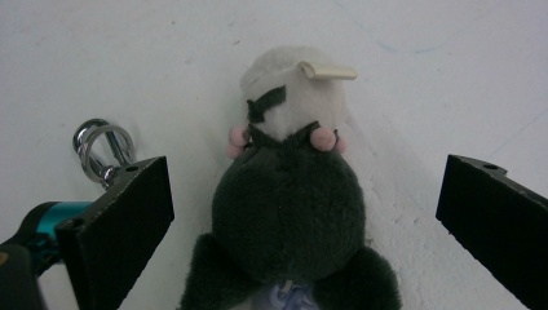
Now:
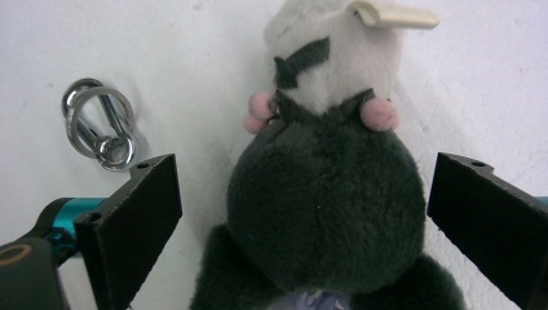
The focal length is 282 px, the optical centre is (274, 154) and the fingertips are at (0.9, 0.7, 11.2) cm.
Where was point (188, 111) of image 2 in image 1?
[179, 144]
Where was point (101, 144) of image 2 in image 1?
[106, 171]
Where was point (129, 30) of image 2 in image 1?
[132, 80]
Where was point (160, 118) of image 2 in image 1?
[156, 150]
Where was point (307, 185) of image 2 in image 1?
[271, 191]
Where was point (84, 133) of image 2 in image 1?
[92, 163]
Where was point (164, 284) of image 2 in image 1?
[156, 295]
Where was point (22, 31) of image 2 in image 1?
[42, 82]
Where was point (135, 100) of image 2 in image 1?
[135, 135]
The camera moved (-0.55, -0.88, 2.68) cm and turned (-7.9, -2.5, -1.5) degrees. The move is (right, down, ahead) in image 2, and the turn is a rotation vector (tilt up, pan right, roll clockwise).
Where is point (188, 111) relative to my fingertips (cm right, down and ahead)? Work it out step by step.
Same point in image 1: (179, 144)
Lens distortion: small
Without the rotation = (179, 144) rotated by (7.9, 2.5, 1.5) degrees = (192, 103)
Parallax in y = 103 − 111 = -8 px, too small to triangulate
Depth ≈ 13.2 cm
Right of the camera = (x − centre x) × depth ÷ focal length = (188 − 274) × 13.2 ÷ 282 = -4.0 cm
Down from the camera = (y − centre y) × depth ÷ focal length = (111 − 154) × 13.2 ÷ 282 = -2.0 cm
Offset = (right, down, depth) − fingertips = (-4.0, -2.0, 13.2) − (0.9, 0.7, 11.2) = (-4.9, -2.7, 2.0) cm
Between the fingers? no
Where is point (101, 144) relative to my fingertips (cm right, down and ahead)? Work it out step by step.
Same point in image 1: (106, 171)
Lens distortion: small
Without the rotation = (106, 171) rotated by (7.9, 2.5, 1.5) degrees = (122, 128)
Parallax in x = 122 − 101 = 21 px
Pixels from centre = 122 − 274 = -152 px
Depth = (focal length × move right − pixels from centre × move ahead) ÷ parallax = (282 × (-0.55) − (-152) × 2.68) ÷ 21 = (-155.1 − (-407.36)) ÷ 21 = 252.26 ÷ 21 = 12.0 cm
Right of the camera = (x − centre x) × depth ÷ focal length = (101 − 274) × 12.0 ÷ 282 = -7.4 cm
Down from the camera = (y − centre y) × depth ÷ focal length = (144 − 154) × 12.0 ÷ 282 = -0.4 cm
Offset = (right, down, depth) − fingertips = (-7.4, -0.4, 12.0) − (0.9, 0.7, 11.2) = (-8.3, -1.1, 0.8) cm
Between the fingers? no
